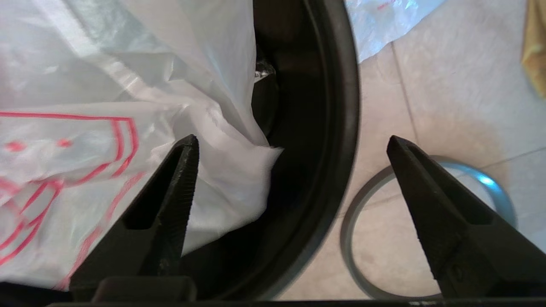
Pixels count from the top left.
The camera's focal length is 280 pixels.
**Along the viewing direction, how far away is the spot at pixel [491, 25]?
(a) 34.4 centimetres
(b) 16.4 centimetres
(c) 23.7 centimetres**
a

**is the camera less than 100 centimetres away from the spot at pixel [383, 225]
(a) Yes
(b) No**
a

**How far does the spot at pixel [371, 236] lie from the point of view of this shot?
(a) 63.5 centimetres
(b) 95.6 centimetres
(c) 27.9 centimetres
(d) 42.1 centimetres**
d

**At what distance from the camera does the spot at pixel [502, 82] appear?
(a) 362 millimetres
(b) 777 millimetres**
a

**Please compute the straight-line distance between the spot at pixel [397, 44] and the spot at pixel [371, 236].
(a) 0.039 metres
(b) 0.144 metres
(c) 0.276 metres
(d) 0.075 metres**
c

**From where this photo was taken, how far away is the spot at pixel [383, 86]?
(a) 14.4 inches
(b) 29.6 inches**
a

